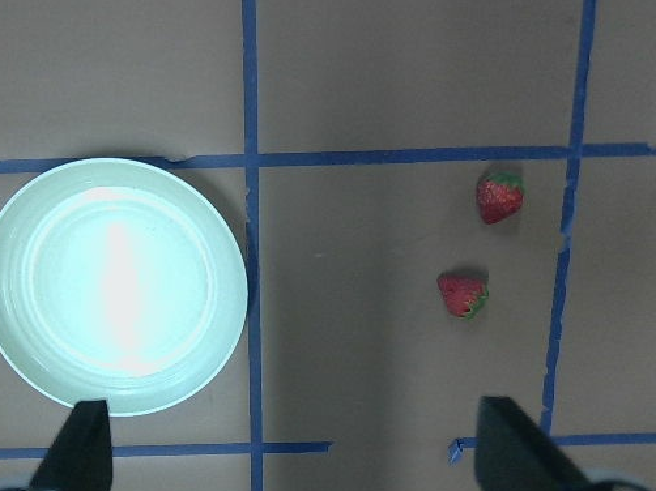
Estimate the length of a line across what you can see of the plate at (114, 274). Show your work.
Physical size ≈ 19.6 cm
Edge pixels: (113, 159), (113, 414)
Apparent size = 414 − 159 = 255 px
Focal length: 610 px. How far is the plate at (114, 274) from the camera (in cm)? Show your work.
Distance = focal length × physical size / apparent size = 610 × 19.6 / 255 = 46.9 cm
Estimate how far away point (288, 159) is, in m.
0.451
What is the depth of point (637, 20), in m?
0.429
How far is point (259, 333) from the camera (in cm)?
48.2
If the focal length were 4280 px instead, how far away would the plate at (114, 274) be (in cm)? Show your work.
Distance = focal length × physical size / apparent size = 4280 × 19.6 / 255 = 329.0 cm
